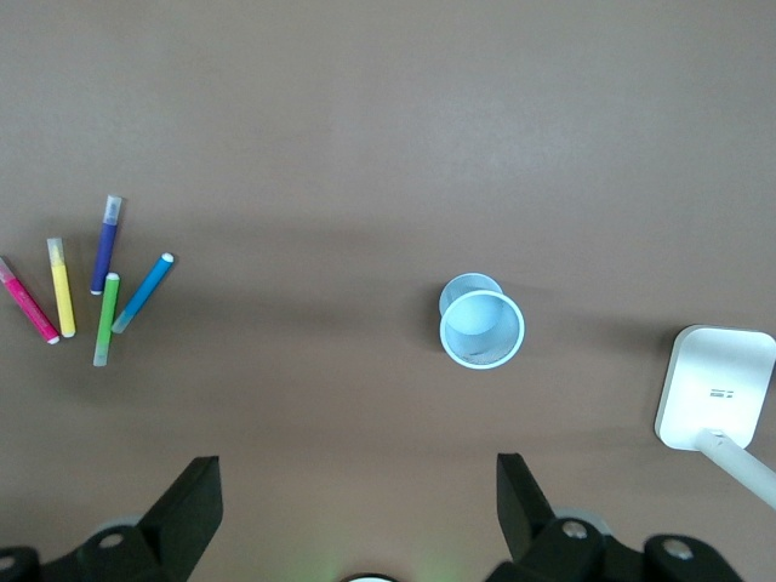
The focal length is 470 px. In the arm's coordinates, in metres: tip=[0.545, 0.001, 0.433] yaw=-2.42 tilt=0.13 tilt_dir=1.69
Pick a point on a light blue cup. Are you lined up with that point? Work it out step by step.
Light blue cup: pixel (483, 324)
Spot straight below the gripper: (403, 264)
Error right in the image: about 0.099 m
Error up in the image: about -0.074 m
Image right, in the arm's axes = (cos(yaw), sin(yaw)) = (cos(-2.42), sin(-2.42)) = (-0.751, -0.661)
Image up, in the arm's axes = (-sin(yaw), cos(yaw)) = (0.661, -0.751)
Move = error right * image right + error up * image up = 0.099 * (-0.751, -0.661) + (-0.074) * (0.661, -0.751) = (-0.123, -0.010) m
Goal = tip + move = (0.545, 0.001) + (-0.123, -0.010) = (0.422, -0.009) m
Length of the move = sqrt((-0.123)^2 + (-0.010)^2) = 0.123 m
Lined up (within 0.02 m)? 0.123 >= 0.02, so no
